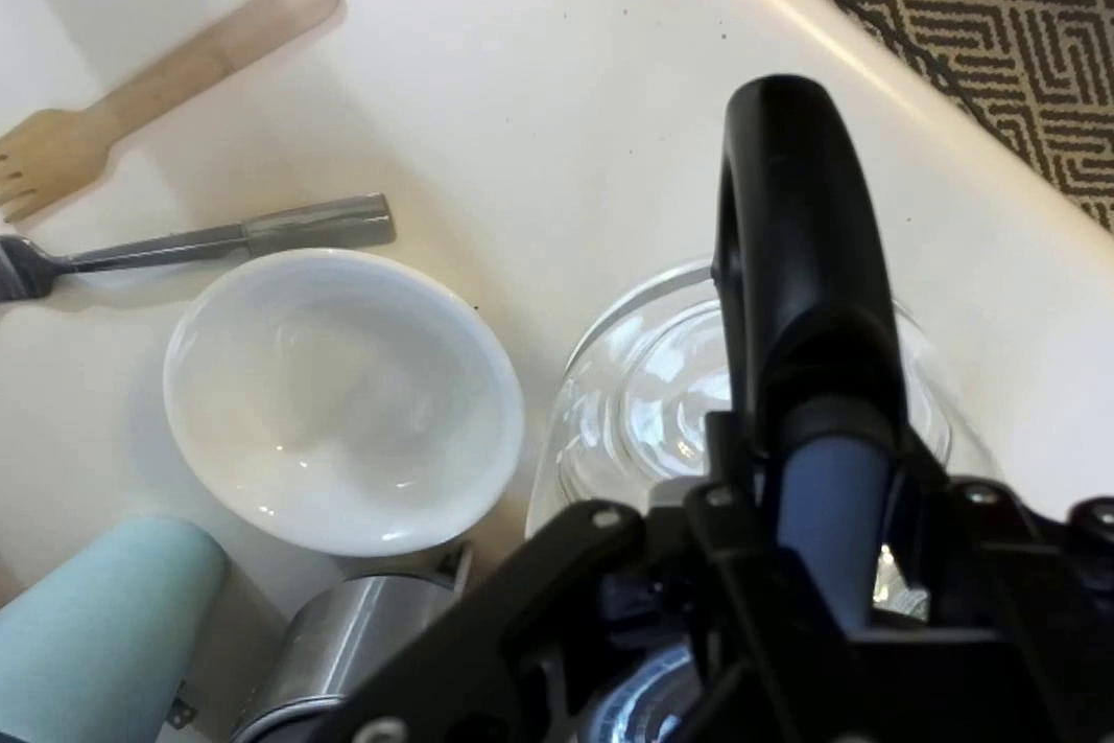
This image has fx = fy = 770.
For the white bowl, the width is 140 millimeters.
From the viewpoint of this photo, the white bowl is 338 millimeters away.
The estimated depth of the wooden fork @ [151, 94] from the camera is 280 millimeters.
The metal fork @ [307, 226] is at a depth of 302 millimeters.
